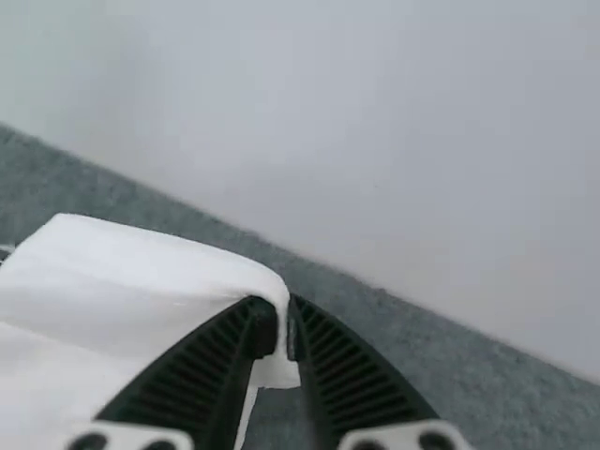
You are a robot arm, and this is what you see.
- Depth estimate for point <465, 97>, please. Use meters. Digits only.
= 0.288
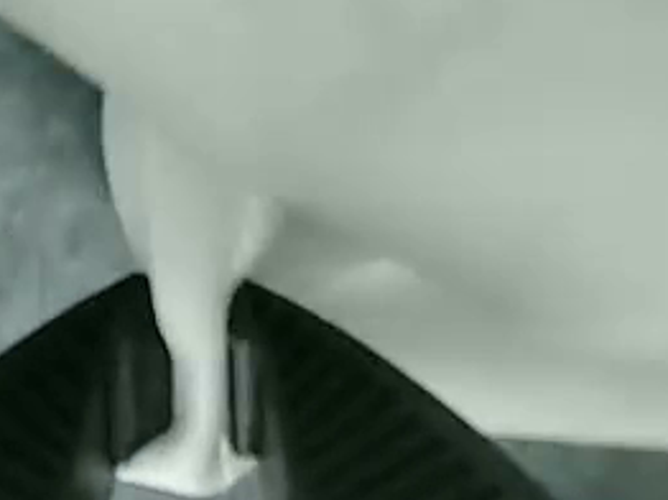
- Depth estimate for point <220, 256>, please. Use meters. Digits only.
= 0.132
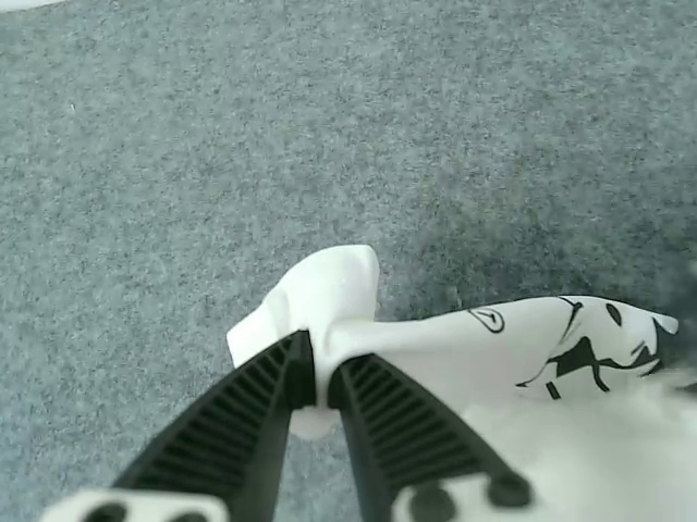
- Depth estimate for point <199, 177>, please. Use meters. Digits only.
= 0.340
